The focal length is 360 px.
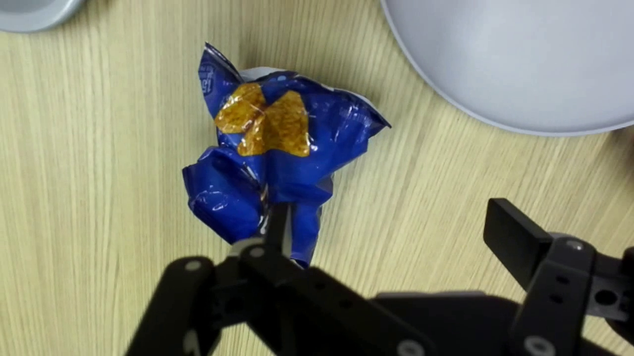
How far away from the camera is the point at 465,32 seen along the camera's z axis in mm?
231

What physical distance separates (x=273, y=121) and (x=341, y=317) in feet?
0.445

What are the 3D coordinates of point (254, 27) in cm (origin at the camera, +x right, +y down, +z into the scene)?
(-4.3, -9.5, 23.5)

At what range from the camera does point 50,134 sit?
0.269 metres

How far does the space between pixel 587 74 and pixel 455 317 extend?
9.17 inches

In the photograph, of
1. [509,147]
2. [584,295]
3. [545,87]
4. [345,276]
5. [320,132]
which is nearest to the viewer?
[584,295]

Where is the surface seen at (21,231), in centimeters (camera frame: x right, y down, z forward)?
(-25.2, 4.8, 30.4)

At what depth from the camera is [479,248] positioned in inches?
11.72

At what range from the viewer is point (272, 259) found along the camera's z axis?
10.6 centimetres

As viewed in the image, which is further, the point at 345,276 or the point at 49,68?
the point at 345,276

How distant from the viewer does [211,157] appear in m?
0.230

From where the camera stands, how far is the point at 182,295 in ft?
0.303

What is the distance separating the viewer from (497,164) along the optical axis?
26.9 cm

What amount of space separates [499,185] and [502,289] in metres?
0.102

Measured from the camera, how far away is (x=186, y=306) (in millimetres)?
88

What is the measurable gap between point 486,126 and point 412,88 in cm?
6.1

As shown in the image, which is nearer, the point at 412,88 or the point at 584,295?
the point at 584,295
